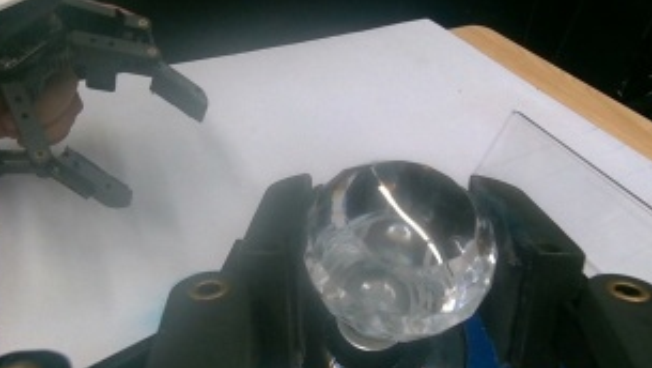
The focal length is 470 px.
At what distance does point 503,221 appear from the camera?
3.35 inches

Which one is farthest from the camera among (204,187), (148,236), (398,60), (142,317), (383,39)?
(383,39)

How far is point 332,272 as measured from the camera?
78mm

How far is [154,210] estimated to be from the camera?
1.096ft

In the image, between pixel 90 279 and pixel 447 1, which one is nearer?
pixel 90 279

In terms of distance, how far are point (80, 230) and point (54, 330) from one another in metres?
0.078

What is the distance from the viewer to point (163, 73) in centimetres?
29.9

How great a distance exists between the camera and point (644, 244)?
0.220m

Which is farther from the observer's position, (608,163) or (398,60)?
(398,60)

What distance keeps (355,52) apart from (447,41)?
0.398 ft

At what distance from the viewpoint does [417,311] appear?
74mm

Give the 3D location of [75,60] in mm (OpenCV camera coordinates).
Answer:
(-149, -73, 286)

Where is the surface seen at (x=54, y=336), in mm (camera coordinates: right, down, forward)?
(-149, 84, 259)

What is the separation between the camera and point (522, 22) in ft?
4.583

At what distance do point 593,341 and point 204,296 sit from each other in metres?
0.057

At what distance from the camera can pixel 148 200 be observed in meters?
0.343

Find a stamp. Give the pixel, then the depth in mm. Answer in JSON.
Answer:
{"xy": [398, 251], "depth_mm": 77}

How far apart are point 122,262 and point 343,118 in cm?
22.4
